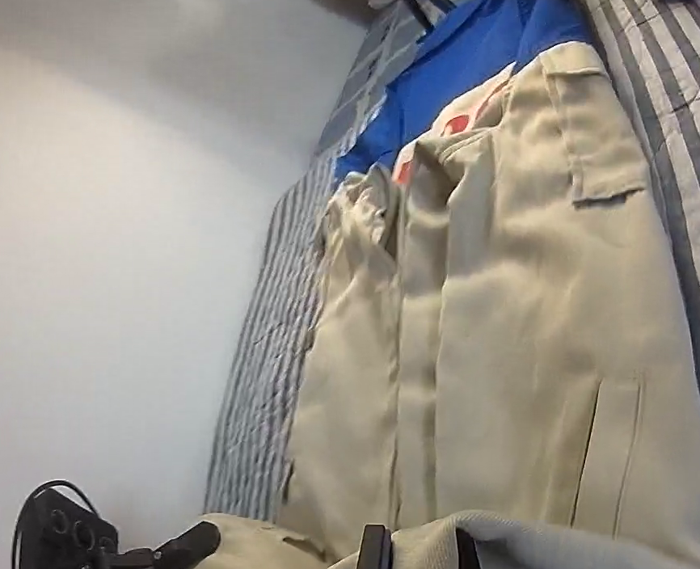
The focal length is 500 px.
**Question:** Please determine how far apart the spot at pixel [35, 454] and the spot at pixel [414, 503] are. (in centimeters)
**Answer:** About 44.0 cm.

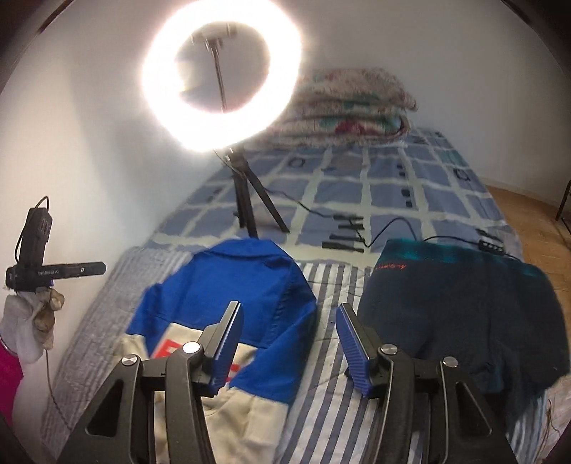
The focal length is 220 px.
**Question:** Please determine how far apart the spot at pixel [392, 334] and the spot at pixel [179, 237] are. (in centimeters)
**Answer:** About 56.9 cm.

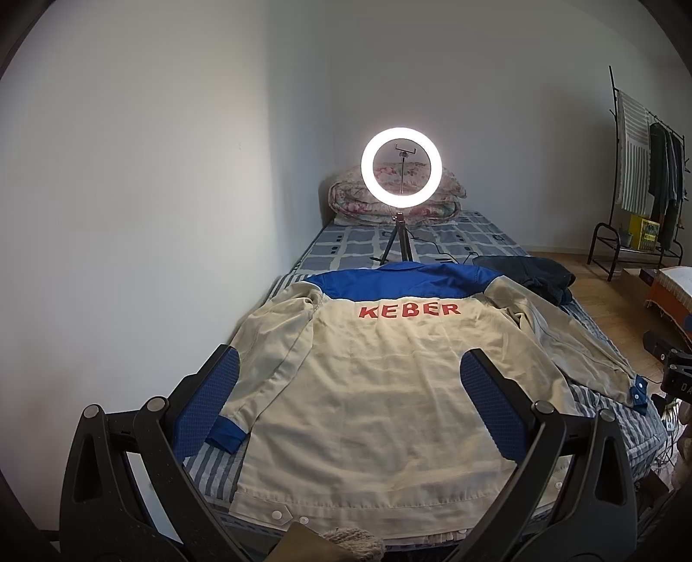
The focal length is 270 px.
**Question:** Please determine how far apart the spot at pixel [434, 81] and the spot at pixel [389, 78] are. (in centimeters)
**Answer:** About 32.5 cm.

